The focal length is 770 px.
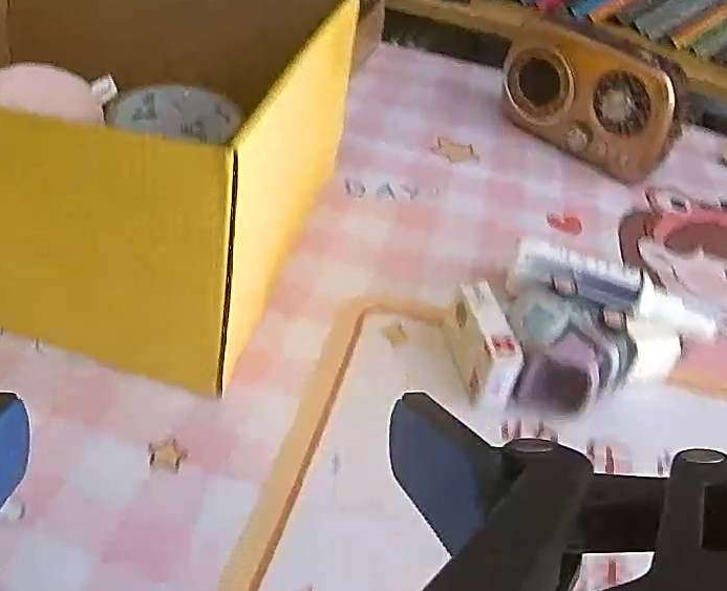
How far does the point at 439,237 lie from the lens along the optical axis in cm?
45.5

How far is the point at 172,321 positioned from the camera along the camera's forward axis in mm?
306

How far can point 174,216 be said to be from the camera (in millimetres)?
275

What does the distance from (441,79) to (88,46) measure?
0.302m

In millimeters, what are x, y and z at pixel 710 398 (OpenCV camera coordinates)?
(183, 56, 379)

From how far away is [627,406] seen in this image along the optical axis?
0.367 meters

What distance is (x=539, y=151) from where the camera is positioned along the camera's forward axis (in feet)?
1.854

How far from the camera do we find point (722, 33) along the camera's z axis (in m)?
0.694

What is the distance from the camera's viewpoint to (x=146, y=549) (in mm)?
264

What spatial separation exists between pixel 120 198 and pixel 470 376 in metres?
0.175

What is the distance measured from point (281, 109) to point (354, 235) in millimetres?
145

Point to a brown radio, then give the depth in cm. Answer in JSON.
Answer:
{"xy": [592, 111], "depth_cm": 53.8}

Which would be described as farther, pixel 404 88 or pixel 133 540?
pixel 404 88

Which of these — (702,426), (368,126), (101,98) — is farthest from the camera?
(368,126)

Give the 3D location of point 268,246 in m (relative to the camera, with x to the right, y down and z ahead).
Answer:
(-0.042, -0.022, 0.348)

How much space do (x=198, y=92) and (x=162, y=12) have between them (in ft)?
0.182

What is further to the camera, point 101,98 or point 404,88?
point 404,88

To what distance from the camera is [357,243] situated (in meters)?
0.436

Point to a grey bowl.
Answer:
(177,117)
